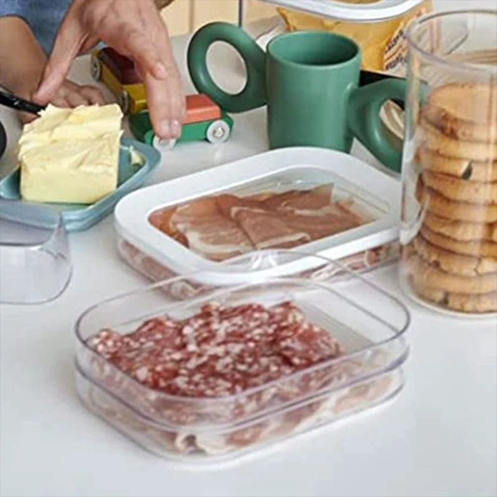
Camera distance of the sliced deli ham at pixel column 255, row 222?

4 feet

Is the clear plastic food container at pixel column 262, row 402 or is the green ceramic mug at pixel column 303, row 89 the farther one from the camera?
[1] the clear plastic food container
[2] the green ceramic mug

2

Depth estimate for the container lid at pixel column 258, row 182, please.
[1] 12 feet
[2] 4 feet
[3] 7 feet

2

